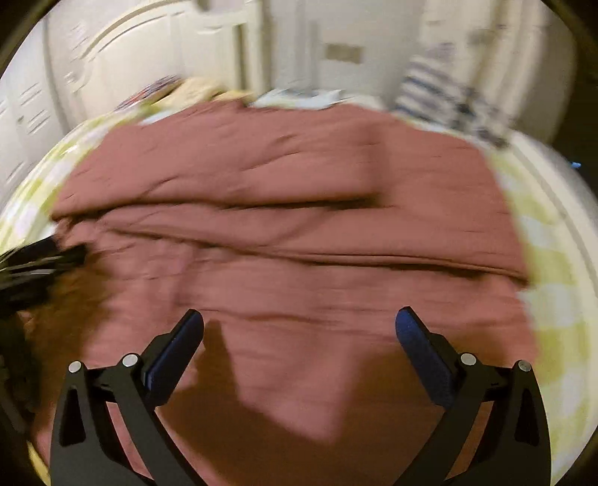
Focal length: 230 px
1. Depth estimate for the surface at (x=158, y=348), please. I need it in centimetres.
7.0 cm
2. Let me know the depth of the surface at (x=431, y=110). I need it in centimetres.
58.4 cm
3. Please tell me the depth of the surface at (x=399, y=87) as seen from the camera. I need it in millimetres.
802 mm
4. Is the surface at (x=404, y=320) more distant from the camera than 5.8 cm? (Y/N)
Y
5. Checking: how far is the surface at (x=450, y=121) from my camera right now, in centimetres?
50.5 cm
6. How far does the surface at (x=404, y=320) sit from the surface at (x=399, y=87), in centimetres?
111.8 cm
